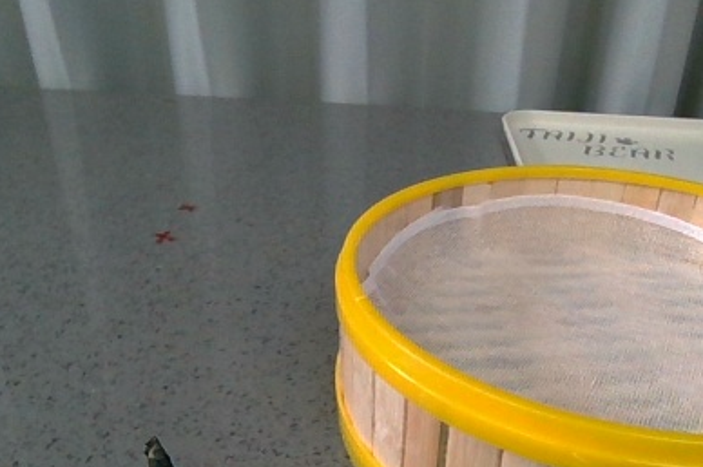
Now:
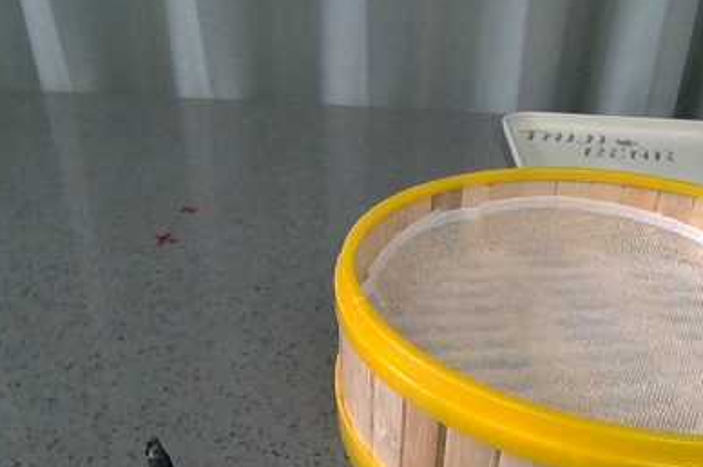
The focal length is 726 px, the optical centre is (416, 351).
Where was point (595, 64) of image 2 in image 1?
[595, 62]
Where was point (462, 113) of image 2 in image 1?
[462, 111]
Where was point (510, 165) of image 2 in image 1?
[510, 163]
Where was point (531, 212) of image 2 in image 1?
[532, 211]
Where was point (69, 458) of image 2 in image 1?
[68, 457]
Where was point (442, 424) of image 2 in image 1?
[444, 423]
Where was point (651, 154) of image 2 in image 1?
[651, 153]
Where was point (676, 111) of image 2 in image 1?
[677, 110]
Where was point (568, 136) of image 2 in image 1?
[568, 134]
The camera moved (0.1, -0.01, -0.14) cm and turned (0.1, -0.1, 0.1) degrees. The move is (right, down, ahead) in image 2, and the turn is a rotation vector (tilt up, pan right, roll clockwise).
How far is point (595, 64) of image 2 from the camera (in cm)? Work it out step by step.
Same point in image 1: (595, 62)
Lens distortion: small
With the camera's turn undone = (595, 62) rotated by (-0.1, 0.1, -0.1) degrees = (596, 63)
Disparity in x = 596 - 595 = 1 px, too small to triangulate
Estimated depth ≈ 71.2 cm
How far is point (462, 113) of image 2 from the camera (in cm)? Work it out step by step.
Same point in image 1: (462, 111)
Lens distortion: small
With the camera's turn undone = (462, 111) rotated by (-0.1, 0.1, -0.1) degrees = (463, 112)
Disparity in x = 463 - 462 = 1 px, too small to triangulate
Estimated depth ≈ 72.7 cm
